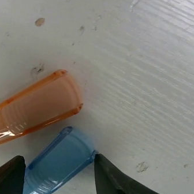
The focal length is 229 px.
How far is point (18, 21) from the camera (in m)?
0.130
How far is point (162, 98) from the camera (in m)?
0.130
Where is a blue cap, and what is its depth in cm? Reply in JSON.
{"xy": [55, 167], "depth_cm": 14.4}
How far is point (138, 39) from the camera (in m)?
0.122
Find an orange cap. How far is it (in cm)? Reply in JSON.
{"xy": [23, 110], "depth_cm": 13.6}
